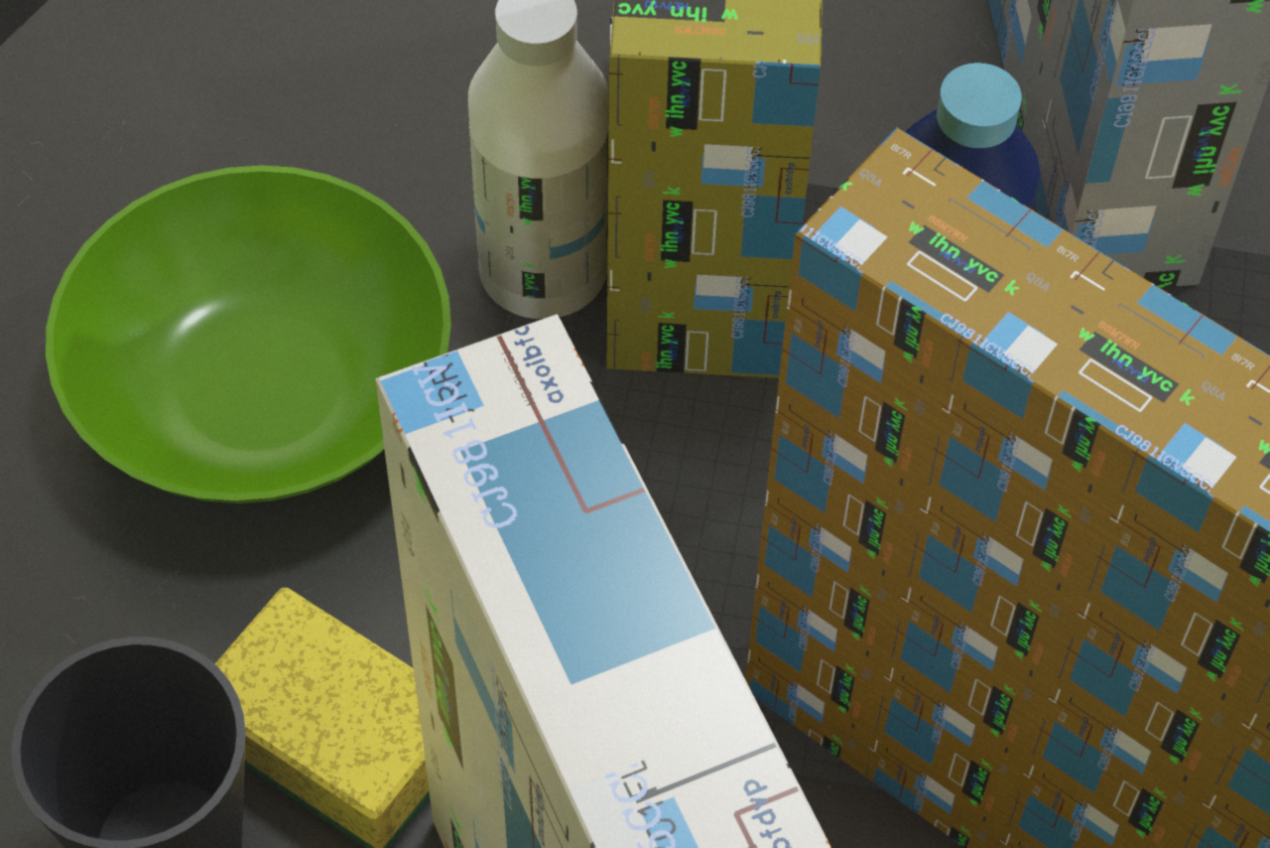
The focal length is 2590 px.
1. What's the camera depth reading for the sponge at (329, 719)?
(A) 0.227 m
(B) 0.462 m
(C) 0.940 m
(C)
2. What's the camera depth reading for the bottle at (540, 163)?
(A) 7.225 m
(B) 1.918 m
(C) 3.722 m
(D) 0.988 m
(D)
3. What's the camera depth reading for the box at (706, 180)?
(A) 1.664 m
(B) 5.073 m
(C) 0.953 m
(D) 2.905 m
(C)
4. What's the camera depth reading for the cup at (134, 749)?
(A) 1.768 m
(B) 0.940 m
(B)
5. What's the camera depth reading for the spot at pixel (1218, 69)?
(A) 0.968 m
(B) 1.968 m
(C) 0.476 m
(A)
6. What's the camera depth reading for the spot at pixel (165, 496)?
(A) 0.542 m
(B) 1.031 m
(B)
7. distance camera the spot at pixel (816, 799)
(A) 2.025 m
(B) 0.965 m
(B)
8. Estimate the distance that separates the spot at pixel (1176, 174) and the cup at (134, 749).
(A) 0.185 m
(B) 0.458 m
(C) 0.291 m
(B)
